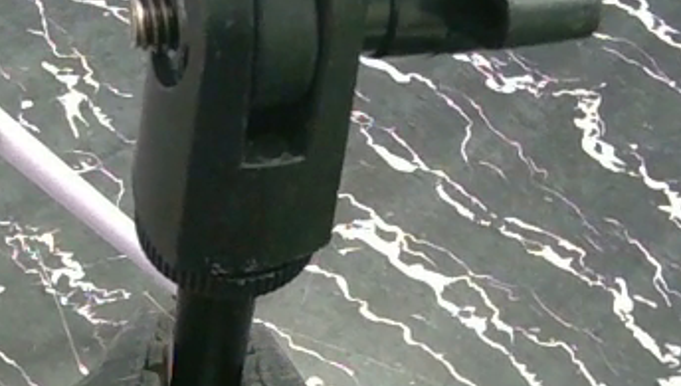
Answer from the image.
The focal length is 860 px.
the spot at pixel (588,183) camera depth:
50.9 centimeters
farther from camera (the spot at pixel (198,327) vs the spot at pixel (583,355)):
The spot at pixel (583,355)
measured distance the spot at pixel (588,183) to the spot at pixel (198,327):
42.9 centimeters
camera range to the spot at pixel (208,6):
8.4 centimeters
the spot at pixel (18,262) vs the spot at pixel (252,204) farther:
The spot at pixel (18,262)
